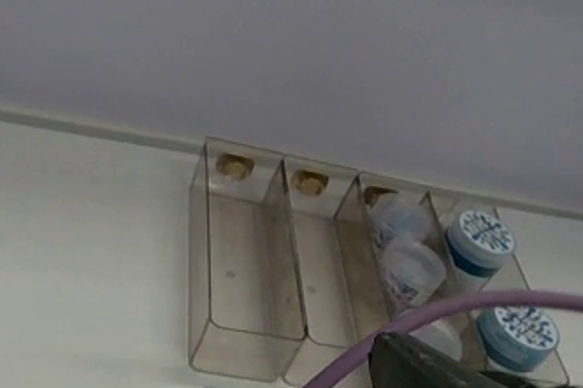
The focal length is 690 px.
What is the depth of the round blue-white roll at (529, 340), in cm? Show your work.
Physical size ≈ 6.2 cm
Endpoints: (483, 340), (559, 340)
Size in pixels = 559 − 483 = 76 px
Depth = focal length × physical size ÷ size in pixels = 690 × 6.2 ÷ 76 = 56.3 cm
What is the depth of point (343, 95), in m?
0.752
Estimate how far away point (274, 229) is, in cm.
67.7
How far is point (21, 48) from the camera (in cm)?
68.7
